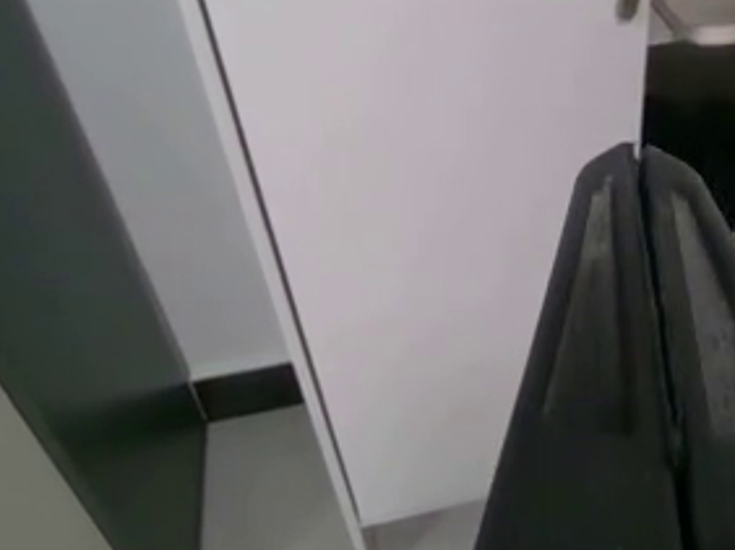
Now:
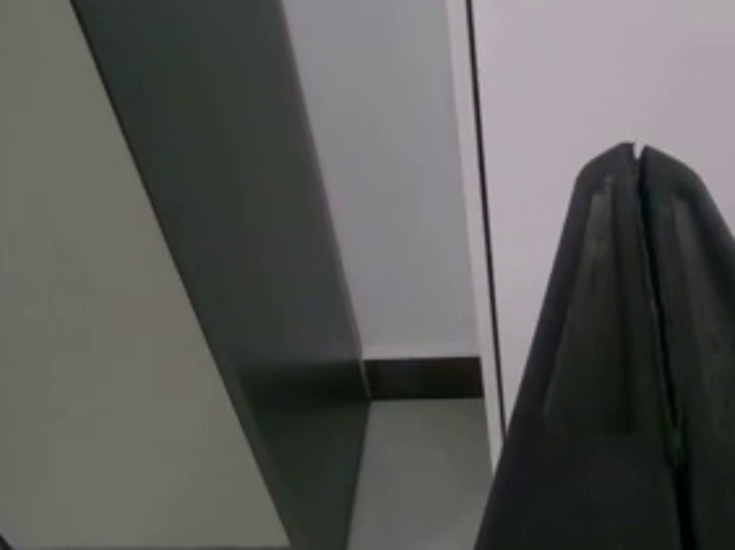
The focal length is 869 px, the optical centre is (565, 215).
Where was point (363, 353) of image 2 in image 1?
[191, 374]
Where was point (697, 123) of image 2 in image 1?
[444, 84]
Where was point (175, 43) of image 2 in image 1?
out of view
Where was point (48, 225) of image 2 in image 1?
out of view
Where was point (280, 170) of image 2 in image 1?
[60, 194]
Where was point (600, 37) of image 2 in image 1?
[333, 11]
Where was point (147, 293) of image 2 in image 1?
out of view
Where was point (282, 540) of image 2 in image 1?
out of view
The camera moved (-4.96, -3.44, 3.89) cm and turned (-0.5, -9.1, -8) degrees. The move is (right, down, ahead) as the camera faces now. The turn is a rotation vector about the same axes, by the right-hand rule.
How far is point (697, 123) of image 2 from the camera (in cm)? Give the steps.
In image 1: (444, 84)
Lens distortion: small
Without the rotation = (444, 84) rotated by (0.5, 9.1, 8) degrees = (602, 71)
Disparity in x = 602 - 697 = -95 px
Pixels from centre = 602 - 565 = 37 px
Depth = (focal length × move right - pixels from centre × move ahead) / disparity = (869 × (-4.96) - 37 × 3.89) / (-95) = (-4310.24 - 143.93) / (-95) = -4454.17 / (-95) = 46.9 cm
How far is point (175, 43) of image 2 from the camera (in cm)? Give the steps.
In image 1: out of view, so can't triangulate
Estimated depth ≈ 51.0 cm
